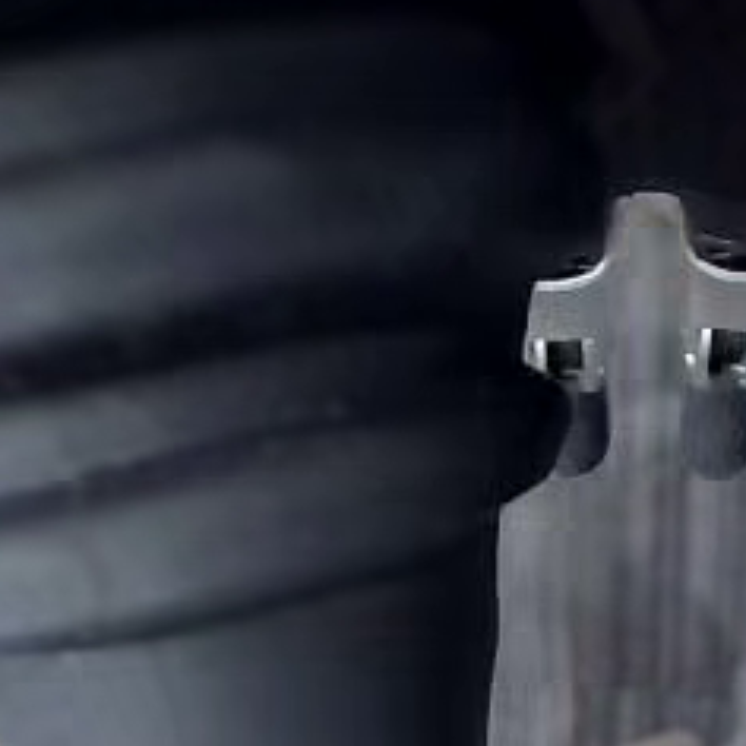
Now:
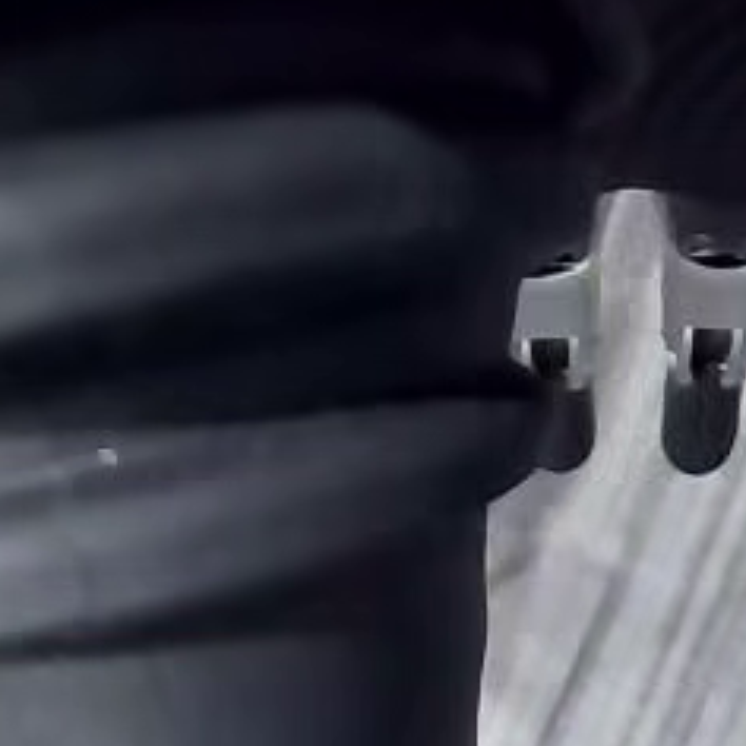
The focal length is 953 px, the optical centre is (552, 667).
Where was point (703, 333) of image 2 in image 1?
on the gripper
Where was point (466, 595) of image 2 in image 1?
on the gripper
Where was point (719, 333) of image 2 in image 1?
on the gripper
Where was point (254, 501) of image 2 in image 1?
on the gripper
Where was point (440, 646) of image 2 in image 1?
on the gripper
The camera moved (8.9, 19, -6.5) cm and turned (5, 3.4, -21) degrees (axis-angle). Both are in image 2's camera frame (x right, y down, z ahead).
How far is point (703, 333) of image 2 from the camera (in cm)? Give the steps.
Match in image 1: it moves with the camera, so can't triangulate
Depth by eye ≈ 15.6 cm
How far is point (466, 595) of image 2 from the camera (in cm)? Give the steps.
Match in image 1: it moves with the camera, so can't triangulate
Depth by eye ≈ 6.5 cm
